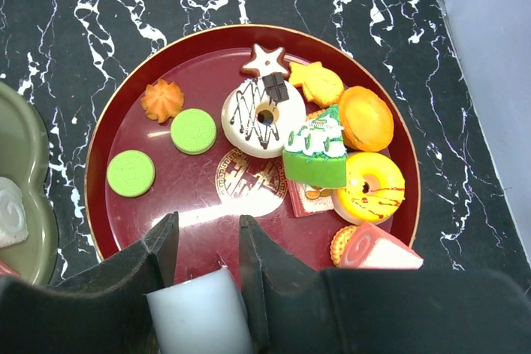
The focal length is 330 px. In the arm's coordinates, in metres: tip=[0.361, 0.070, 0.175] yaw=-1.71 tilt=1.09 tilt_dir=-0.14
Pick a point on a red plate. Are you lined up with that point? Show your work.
Red plate: pixel (218, 184)
Spot straight below the gripper: (216, 238)
Error right in the picture ≈ 0.003 m
Error up in the picture ≈ 0.051 m
Picture right, in the arm's axes = (cos(yaw), sin(yaw)) = (cos(-1.71), sin(-1.71)) = (-0.139, -0.990)
Picture up, in the arm's axes = (-sin(yaw), cos(yaw)) = (0.990, -0.139)
Move = error right * picture right + error up * picture up = 0.003 * (-0.139, -0.990) + 0.051 * (0.990, -0.139) = (0.050, -0.010) m
Target = tip + move = (0.361, 0.070) + (0.050, -0.010) = (0.411, 0.060) m
Distance to move = sqrt(0.050^2 + (-0.010)^2) = 0.051 m
Lined up (within 0.02 m)? 0.051 >= 0.02, so no
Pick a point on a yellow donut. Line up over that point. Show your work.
Yellow donut: pixel (366, 202)
Spot straight below the gripper: (216, 238)
Error right in the picture ≈ 0.131 m
Error up in the picture ≈ 0.028 m
Picture right, in the arm's axes = (cos(yaw), sin(yaw)) = (cos(-1.71), sin(-1.71)) = (-0.139, -0.990)
Picture up, in the arm's axes = (-sin(yaw), cos(yaw)) = (0.990, -0.139)
Move = error right * picture right + error up * picture up = 0.131 * (-0.139, -0.990) + 0.028 * (0.990, -0.139) = (0.010, -0.134) m
Target = tip + move = (0.361, 0.070) + (0.010, -0.134) = (0.371, -0.064) m
Distance to move = sqrt(0.010^2 + (-0.134)^2) = 0.134 m
Already lined up (within 0.02 m)? 0.134 >= 0.02, so no
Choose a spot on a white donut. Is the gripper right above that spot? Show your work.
White donut: pixel (258, 138)
Spot straight below the gripper: (216, 238)
Error right in the picture ≈ 0.035 m
Error up in the picture ≈ 0.074 m
Picture right, in the arm's axes = (cos(yaw), sin(yaw)) = (cos(-1.71), sin(-1.71)) = (-0.139, -0.990)
Picture up, in the arm's axes = (-sin(yaw), cos(yaw)) = (0.990, -0.139)
Move = error right * picture right + error up * picture up = 0.035 * (-0.139, -0.990) + 0.074 * (0.990, -0.139) = (0.068, -0.045) m
Target = tip + move = (0.361, 0.070) + (0.068, -0.045) = (0.429, 0.025) m
Distance to move = sqrt(0.068^2 + (-0.045)^2) = 0.082 m
Lined up (within 0.02 m)? 0.082 >= 0.02, so no
